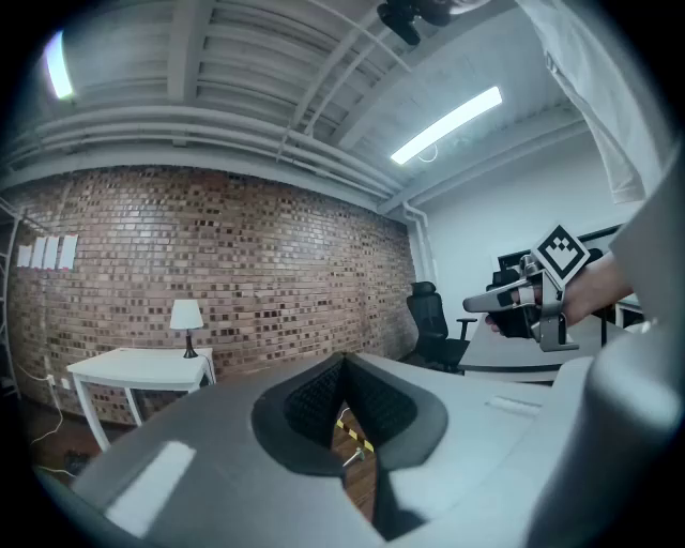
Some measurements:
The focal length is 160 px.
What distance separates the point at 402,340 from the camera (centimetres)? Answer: 230.8 centimetres.
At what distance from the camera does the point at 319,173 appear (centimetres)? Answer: 189.8 centimetres.
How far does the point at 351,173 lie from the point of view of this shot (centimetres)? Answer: 176.5 centimetres.
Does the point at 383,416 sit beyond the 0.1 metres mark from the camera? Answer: Nope.
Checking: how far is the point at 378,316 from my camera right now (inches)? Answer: 82.1 inches.
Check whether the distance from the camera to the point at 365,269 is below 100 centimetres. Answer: Nope.
